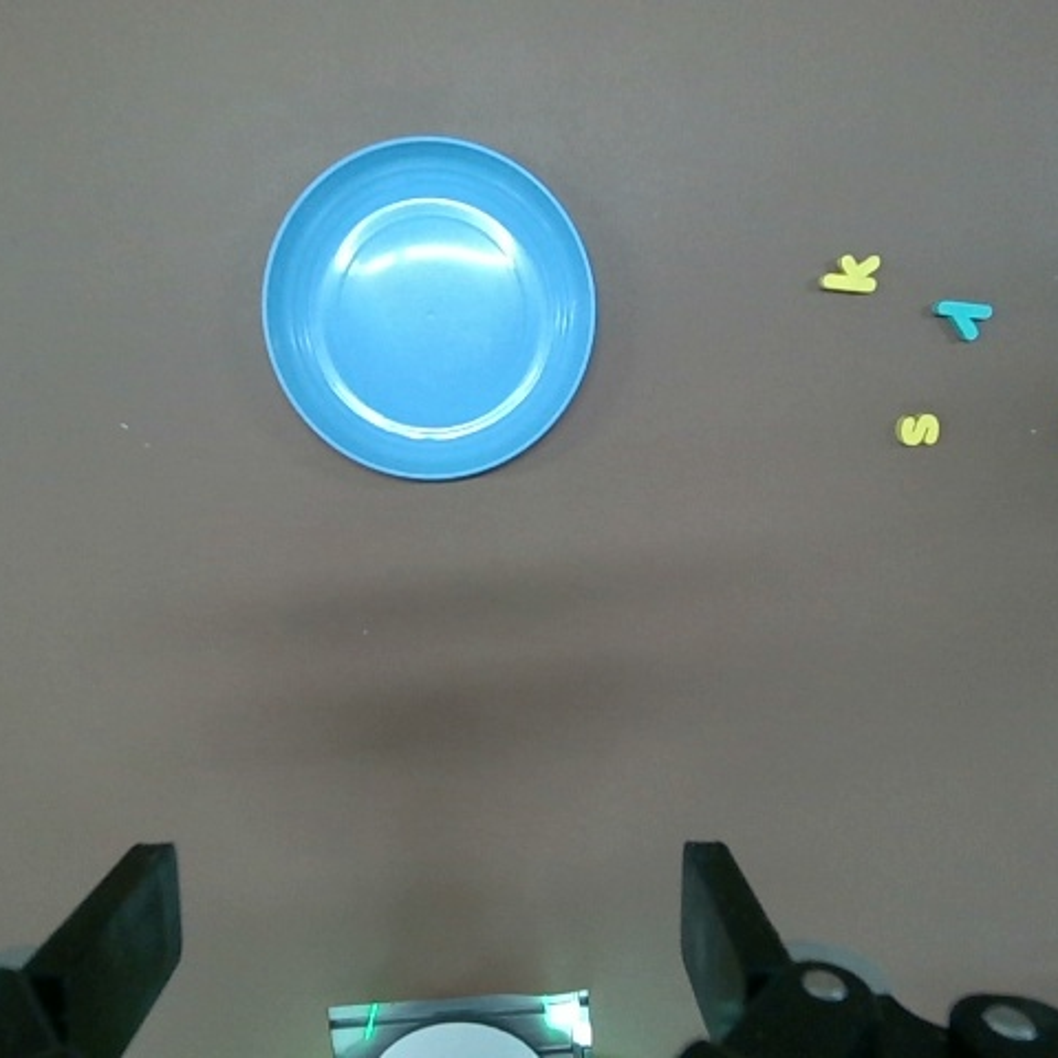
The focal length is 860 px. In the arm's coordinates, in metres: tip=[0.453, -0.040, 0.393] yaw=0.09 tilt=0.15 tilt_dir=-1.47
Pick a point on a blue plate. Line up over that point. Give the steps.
Blue plate: at (428, 298)
Spot straight below the gripper: (469, 490)
Error right in the image ≈ -0.022 m
Error up in the image ≈ 0.118 m
Image right, in the arm's axes = (cos(yaw), sin(yaw)) = (cos(0.09), sin(0.09)) = (0.996, 0.090)
Image up, in the arm's axes = (-sin(yaw), cos(yaw)) = (-0.090, 0.996)
Move = error right × image right + error up × image up = -0.022 × (0.996, 0.090) + 0.118 × (-0.090, 0.996) = (-0.033, 0.116) m
Goal = tip + move = (0.453, -0.040) + (-0.033, 0.116) = (0.420, 0.076) m
Distance to move = √((-0.033)² + 0.116²) = 0.121 m
Lined up to begin with (within 0.02 m)? 0.121 ≥ 0.02, so no
